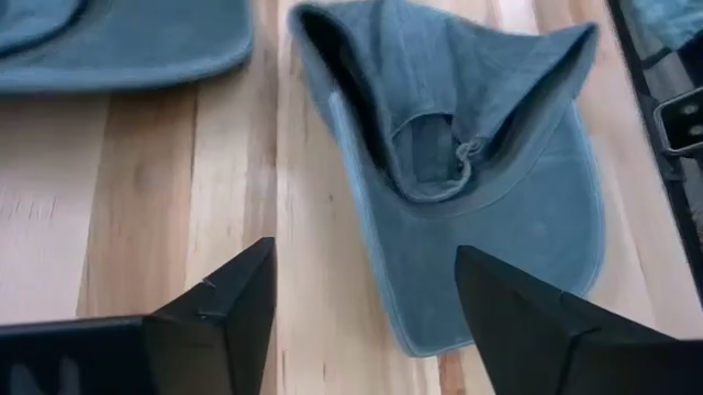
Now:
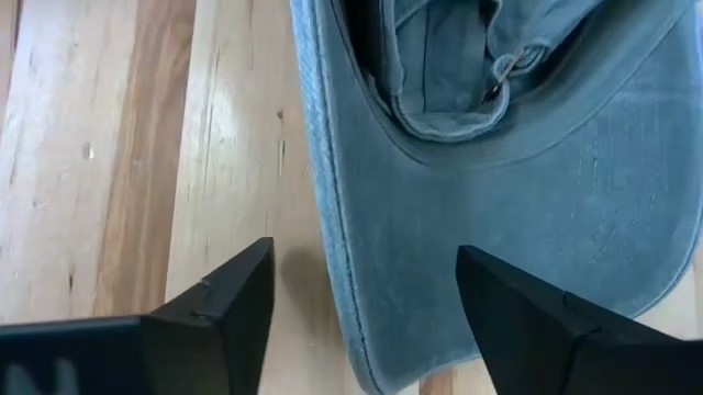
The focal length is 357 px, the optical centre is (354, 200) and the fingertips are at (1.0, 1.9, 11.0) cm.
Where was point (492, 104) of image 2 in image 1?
[461, 174]
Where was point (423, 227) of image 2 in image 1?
[425, 257]
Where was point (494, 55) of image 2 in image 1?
[460, 142]
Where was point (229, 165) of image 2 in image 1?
[304, 232]
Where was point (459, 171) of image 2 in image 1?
[445, 218]
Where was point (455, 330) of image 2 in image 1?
[458, 323]
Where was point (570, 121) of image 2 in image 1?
[514, 178]
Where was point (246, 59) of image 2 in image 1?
[307, 166]
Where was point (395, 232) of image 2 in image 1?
[408, 261]
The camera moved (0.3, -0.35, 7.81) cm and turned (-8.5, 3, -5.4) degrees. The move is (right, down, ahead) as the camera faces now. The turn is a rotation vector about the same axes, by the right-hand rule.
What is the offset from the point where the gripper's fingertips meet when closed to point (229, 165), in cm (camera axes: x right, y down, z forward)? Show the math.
In image 1: (304, 232)
Lens distortion: small
With the camera's turn undone = (304, 232) rotated by (8.5, -3, 5.4) degrees = (285, 173)
Parallax in x = 285 - 229 = 56 px
Pixels from centre = 285 - 354 = -69 px
Depth = (focal length * move right - pixels from centre * move ahead) / parallax = (357 * 0.3 - (-69) * 7.81) / 56 = (107.1 - (-538.89)) / 56 = 645.99 / 56 = 11.5 cm
Right of the camera = (x - centre x) * depth / focal length = (229 - 354) * 11.5 / 357 = -4.0 cm
Down from the camera = (y - centre y) * depth / focal length = (165 - 200) * 11.5 / 357 = -1.1 cm
Offset = (right, down, depth) - fingertips = (-4.0, -1.1, 11.5) - (1.0, 1.9, 11.0) = (-5.0, -3.0, 0.5) cm
Between the fingers? no
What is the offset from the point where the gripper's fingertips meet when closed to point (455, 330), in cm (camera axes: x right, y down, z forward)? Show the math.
In image 1: (458, 323)
Lens distortion: small
With the camera's turn undone = (458, 323) rotated by (8.5, -3, 5.4) degrees = (425, 273)
Parallax in y = 273 - 330 = -57 px
Pixels from centre = 273 - 200 = 73 px
Depth = (focal length * move down - pixels from centre * move ahead) / parallax = (357 * (-0.35) - 73 * 7.81) / (-57) = (-124.95 - 570.13) / (-57) = -695.08 / (-57) = 12.2 cm
Right of the camera = (x - centre x) * depth / focal length = (455 - 354) * 12.2 / 357 = 3.5 cm
Down from the camera = (y - centre y) * depth / focal length = (330 - 200) * 12.2 / 357 = 4.4 cm
Offset = (right, down, depth) - fingertips = (3.5, 4.4, 12.2) - (1.0, 1.9, 11.0) = (2.5, 2.5, 1.2) cm
Between the fingers? no
